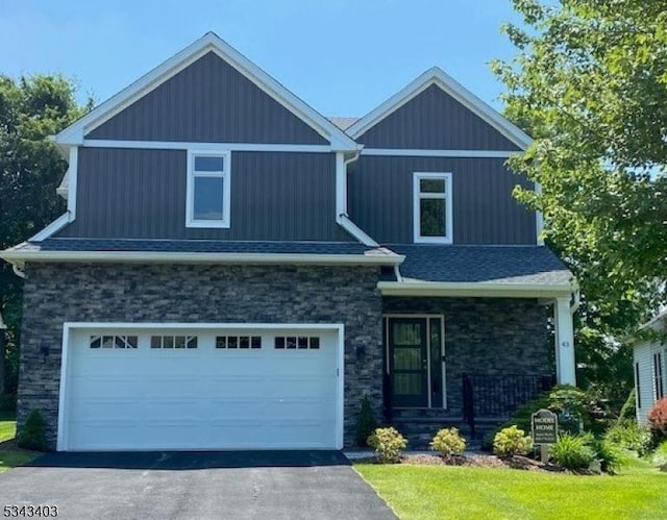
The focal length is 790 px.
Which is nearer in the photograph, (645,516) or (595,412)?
(645,516)

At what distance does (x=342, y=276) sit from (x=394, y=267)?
1.11 metres

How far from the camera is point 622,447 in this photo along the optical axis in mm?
18000

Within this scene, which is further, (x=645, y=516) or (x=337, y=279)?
(x=337, y=279)

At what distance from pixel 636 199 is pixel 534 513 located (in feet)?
11.2

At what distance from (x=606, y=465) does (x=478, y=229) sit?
638 centimetres

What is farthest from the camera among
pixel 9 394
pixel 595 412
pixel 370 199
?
pixel 9 394

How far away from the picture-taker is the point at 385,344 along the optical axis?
16.2 metres

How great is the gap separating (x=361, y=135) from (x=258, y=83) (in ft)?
9.70

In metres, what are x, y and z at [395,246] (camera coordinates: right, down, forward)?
(1.32, -0.29, 16.84)

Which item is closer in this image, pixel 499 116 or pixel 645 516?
pixel 645 516

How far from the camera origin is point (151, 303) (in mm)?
13891

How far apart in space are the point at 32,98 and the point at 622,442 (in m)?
24.8

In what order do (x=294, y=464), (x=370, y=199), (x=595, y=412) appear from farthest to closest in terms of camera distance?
(x=595, y=412) > (x=370, y=199) > (x=294, y=464)

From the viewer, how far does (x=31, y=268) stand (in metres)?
13.8

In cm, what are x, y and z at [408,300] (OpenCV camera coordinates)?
(154, 84, 1627)

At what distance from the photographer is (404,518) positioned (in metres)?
7.73

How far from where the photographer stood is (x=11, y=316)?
91.9ft

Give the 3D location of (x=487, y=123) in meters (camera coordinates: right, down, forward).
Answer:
(3.40, -3.02, 17.44)

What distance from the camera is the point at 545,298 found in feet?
50.5

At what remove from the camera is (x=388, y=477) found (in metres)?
10.2

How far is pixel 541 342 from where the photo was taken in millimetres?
16078

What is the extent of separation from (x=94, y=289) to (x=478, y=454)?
23.5 feet
